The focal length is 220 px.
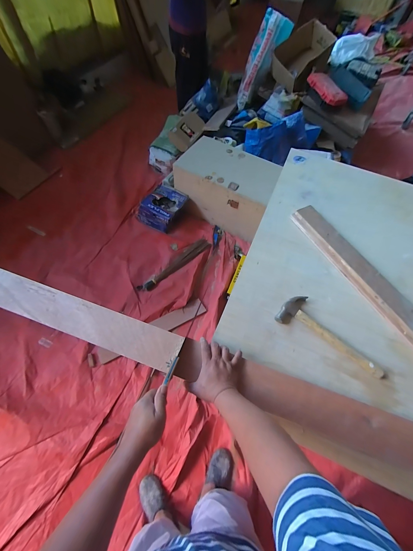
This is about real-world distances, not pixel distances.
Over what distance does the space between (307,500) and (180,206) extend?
1687 millimetres

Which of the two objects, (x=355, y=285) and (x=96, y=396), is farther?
(x=96, y=396)

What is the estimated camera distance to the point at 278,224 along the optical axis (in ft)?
2.874

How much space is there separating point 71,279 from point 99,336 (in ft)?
3.626

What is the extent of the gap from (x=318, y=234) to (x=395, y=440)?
625 mm

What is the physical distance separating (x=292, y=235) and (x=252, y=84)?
2.043 metres

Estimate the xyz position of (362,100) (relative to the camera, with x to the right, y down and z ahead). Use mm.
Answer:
(1330, -1492, 1896)

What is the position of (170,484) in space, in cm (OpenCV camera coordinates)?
(-16.9, 98.9, 105.8)

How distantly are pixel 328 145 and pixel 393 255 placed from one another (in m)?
1.761

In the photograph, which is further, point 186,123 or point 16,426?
point 186,123

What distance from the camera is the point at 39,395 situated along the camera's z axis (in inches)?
48.51

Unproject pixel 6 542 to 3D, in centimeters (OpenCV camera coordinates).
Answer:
(-84.8, 113.4, 94.6)

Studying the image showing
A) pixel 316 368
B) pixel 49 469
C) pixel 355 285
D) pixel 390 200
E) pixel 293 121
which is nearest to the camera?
pixel 316 368

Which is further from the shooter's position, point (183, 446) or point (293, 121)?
point (293, 121)

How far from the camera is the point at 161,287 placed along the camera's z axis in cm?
155.1

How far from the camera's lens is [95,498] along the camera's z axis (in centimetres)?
36.7

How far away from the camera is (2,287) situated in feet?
2.143

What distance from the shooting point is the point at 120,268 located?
159.4 centimetres

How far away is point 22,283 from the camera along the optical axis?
671 mm

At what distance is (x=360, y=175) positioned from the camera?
1.024m

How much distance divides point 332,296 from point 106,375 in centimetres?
124.0

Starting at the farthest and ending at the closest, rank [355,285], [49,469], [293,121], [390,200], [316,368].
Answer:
[293,121] → [49,469] → [390,200] → [355,285] → [316,368]

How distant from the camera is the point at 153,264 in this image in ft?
5.309
